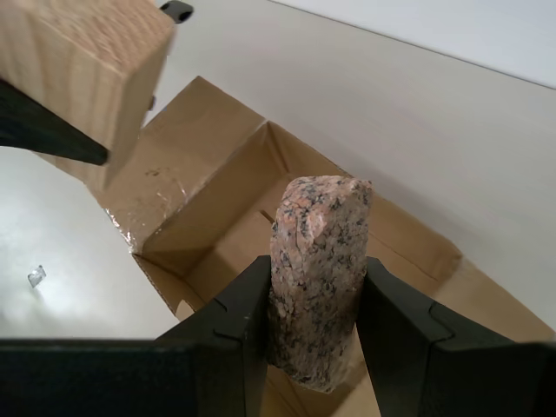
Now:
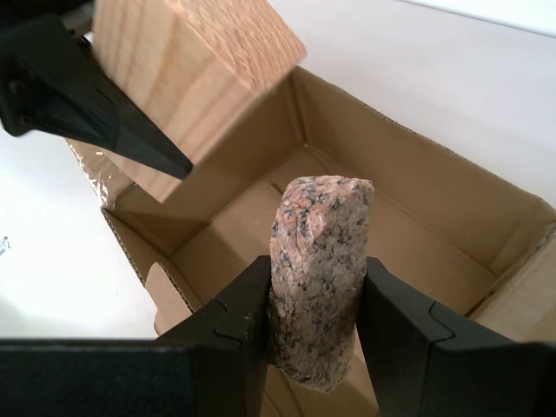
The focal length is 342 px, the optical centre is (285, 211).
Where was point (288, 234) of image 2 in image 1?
moved
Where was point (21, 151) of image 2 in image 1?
[38, 185]
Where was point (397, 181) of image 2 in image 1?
hidden
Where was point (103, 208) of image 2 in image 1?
[134, 254]
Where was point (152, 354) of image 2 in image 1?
on the gripper
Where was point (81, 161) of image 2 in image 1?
[113, 219]
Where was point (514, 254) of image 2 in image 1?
[443, 269]
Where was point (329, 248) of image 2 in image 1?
moved
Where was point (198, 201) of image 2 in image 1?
[204, 233]
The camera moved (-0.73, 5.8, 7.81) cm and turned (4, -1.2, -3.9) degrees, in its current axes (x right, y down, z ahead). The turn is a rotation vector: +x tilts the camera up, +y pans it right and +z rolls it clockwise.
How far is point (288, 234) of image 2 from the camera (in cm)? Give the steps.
Match in image 1: it moved, so can't triangulate
Estimated depth ≈ 8.1 cm
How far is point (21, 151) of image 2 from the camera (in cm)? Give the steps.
Match in image 1: (38, 185)
Lens distortion: small
With the camera's turn undone = (38, 185) rotated by (-4, 1.2, 3.9) degrees = (51, 193)
Parallax in y = 193 - 151 = 42 px
Pixels from centre = 193 - 211 = -18 px
Depth = (focal length * move down - pixels from centre * move ahead) / parallax = (342 * 5.8 - (-18) * 7.81) / 42 = (1983.6 - (-140.58)) / 42 = 2124.18 / 42 = 50.6 cm
